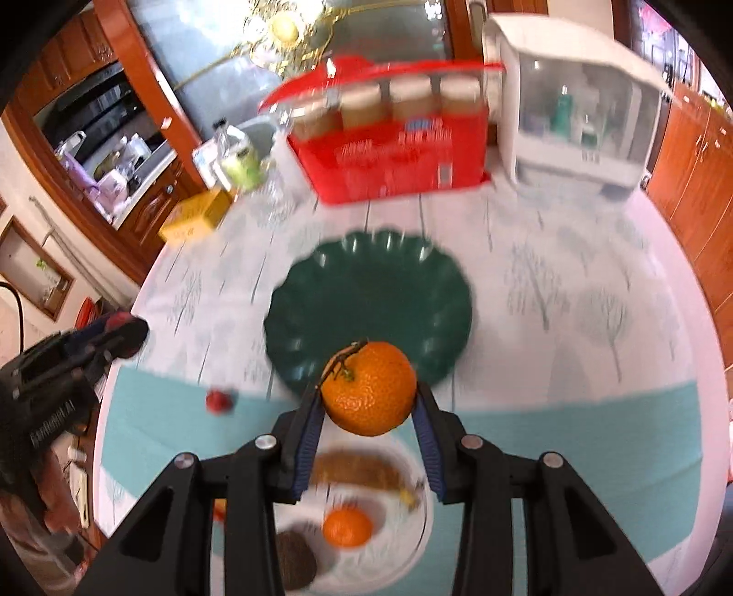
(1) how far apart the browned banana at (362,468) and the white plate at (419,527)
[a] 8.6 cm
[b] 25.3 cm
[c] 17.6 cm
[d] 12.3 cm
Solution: [a]
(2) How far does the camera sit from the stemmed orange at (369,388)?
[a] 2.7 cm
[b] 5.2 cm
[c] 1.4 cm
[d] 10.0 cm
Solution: [d]
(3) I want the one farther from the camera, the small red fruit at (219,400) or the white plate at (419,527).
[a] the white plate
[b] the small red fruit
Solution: [b]
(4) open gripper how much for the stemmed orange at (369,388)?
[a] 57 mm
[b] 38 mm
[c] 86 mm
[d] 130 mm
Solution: [b]
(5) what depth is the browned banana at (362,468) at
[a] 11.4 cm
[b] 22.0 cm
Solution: [b]
